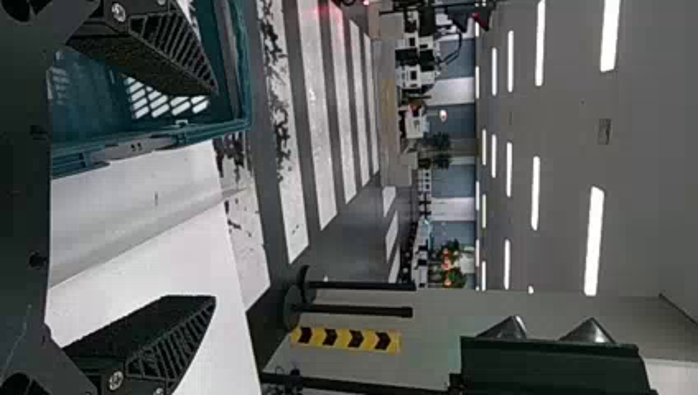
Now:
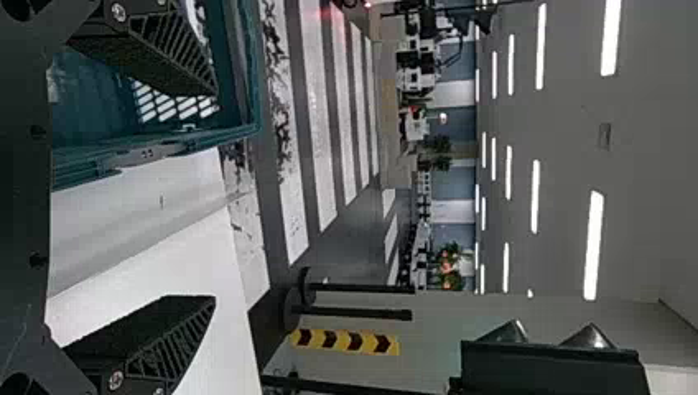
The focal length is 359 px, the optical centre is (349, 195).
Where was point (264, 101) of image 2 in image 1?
[259, 97]
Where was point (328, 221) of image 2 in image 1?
[328, 219]
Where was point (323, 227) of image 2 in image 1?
[323, 226]
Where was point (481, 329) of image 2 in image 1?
[481, 326]
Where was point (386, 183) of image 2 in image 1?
[386, 181]
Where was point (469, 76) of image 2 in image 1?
[469, 73]
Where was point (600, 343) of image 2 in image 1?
[600, 338]
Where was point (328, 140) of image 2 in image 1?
[327, 138]
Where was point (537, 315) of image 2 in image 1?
[537, 311]
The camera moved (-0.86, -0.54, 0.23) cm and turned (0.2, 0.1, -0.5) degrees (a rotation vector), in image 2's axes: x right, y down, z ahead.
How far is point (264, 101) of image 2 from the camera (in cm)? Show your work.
In image 1: (259, 97)
Lens distortion: small
With the camera's turn undone = (259, 97) rotated by (-0.2, -0.1, 0.5) degrees = (259, 98)
Parallax in x = 259 - 264 = -5 px, too small to triangulate
Estimated depth ≈ 229.3 cm
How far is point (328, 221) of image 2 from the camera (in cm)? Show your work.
In image 1: (328, 219)
Lens distortion: small
With the camera's turn undone = (328, 219) rotated by (-0.2, -0.1, 0.5) degrees = (327, 220)
Parallax in x = 327 - 328 = -1 px, too small to triangulate
Estimated depth ≈ 355.1 cm
